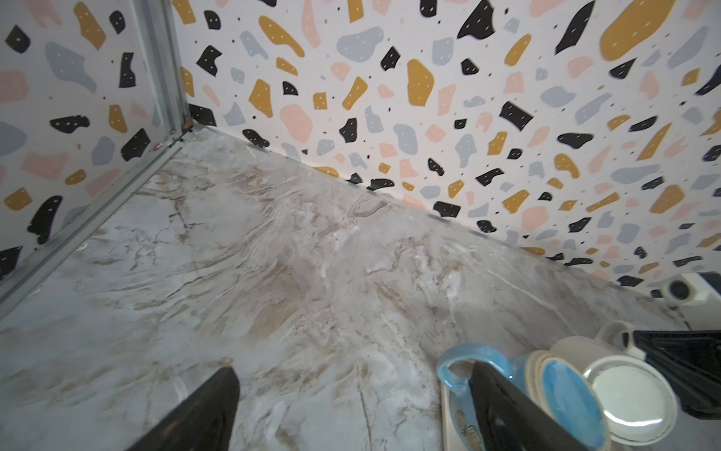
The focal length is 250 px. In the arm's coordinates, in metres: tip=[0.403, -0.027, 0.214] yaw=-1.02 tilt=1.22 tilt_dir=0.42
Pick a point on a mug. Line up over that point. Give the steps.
Mug: pixel (624, 398)
Going straight down, the gripper lands at: (285, 436)
Error right in the picture ≈ 0.317 m
Error up in the picture ≈ 0.028 m
Picture right, in the arm's axes = (cos(yaw), sin(yaw)) = (cos(-1.02), sin(-1.02)) = (0.523, -0.852)
Picture up, in the arm's axes = (-sin(yaw), cos(yaw)) = (0.852, 0.523)
Move = error right × picture right + error up × picture up = 0.317 × (0.523, -0.852) + 0.028 × (0.852, 0.523) = (0.190, -0.255) m
New position = tip + move = (0.403, -0.027) + (0.190, -0.255) = (0.593, -0.282) m
Length of the move = √(0.190² + (-0.255)²) = 0.318 m
Lined up already (within 0.02 m)? 0.318 ≥ 0.02, so no
